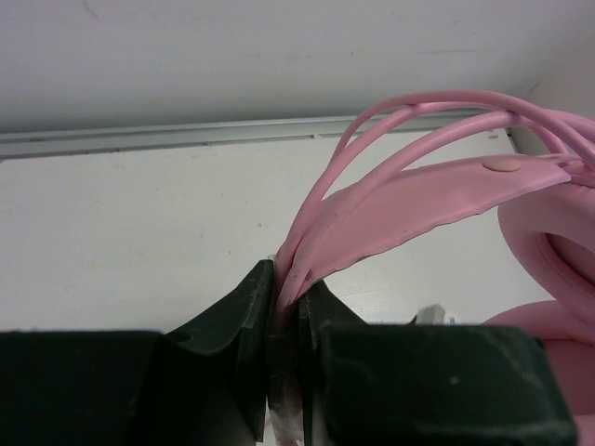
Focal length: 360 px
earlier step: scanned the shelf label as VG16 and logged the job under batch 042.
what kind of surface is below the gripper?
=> a plain, whitish flat surface
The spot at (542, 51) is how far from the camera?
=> approximately 0.726 metres
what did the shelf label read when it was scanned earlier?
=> VG16
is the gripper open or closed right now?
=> it's closed on a pink band.
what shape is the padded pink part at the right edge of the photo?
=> a rounded ring
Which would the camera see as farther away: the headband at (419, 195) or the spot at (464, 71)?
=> the spot at (464, 71)
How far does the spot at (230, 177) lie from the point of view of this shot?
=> approximately 0.640 metres
